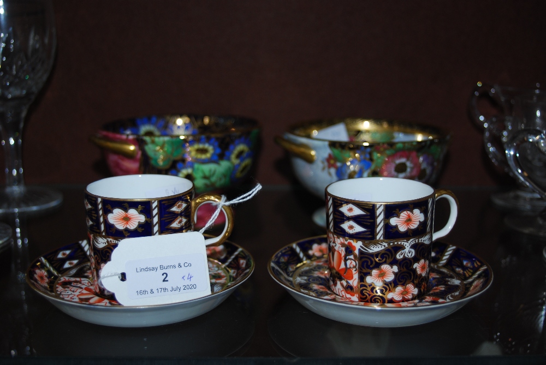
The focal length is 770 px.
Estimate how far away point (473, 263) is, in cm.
44.2
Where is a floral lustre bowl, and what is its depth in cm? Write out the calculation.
Location: (365, 152)
Opposite edges: (278, 144), (447, 147)
Size in pixels = sqrt((447 - 278)^2 + (147 - 144)^2) = 169 px
Physical size: about 11.4 cm
Depth = focal length * physical size / size in pixels = 770 * 11.4 / 169 = 51.9 cm
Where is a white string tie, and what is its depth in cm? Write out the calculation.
Location: (230, 203)
Opposite edges: (199, 231), (261, 184)
Size in pixels = sqrt((261 - 199)^2 + (231 - 184)^2) = 78 px
Physical size: about 4.3 cm
Depth = focal length * physical size / size in pixels = 770 * 4.3 / 78 = 42.4 cm
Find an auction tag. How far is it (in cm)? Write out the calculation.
Location: (158, 270)
Opposite edges: (101, 277), (206, 262)
Size in pixels = sqrt((206 - 101)^2 + (277 - 262)^2) = 106 px
Physical size: about 5.5 cm
Depth = focal length * physical size / size in pixels = 770 * 5.5 / 106 = 40.0 cm
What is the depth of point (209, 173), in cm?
52.6
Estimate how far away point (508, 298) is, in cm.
43.8
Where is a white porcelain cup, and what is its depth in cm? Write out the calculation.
Location: (383, 237)
Opposite edges: (360, 300), (403, 179)
Size in pixels = sqrt((403 - 360)^2 + (300 - 179)^2) = 128 px
Physical size: about 6.9 cm
Depth = focal length * physical size / size in pixels = 770 * 6.9 / 128 = 41.5 cm
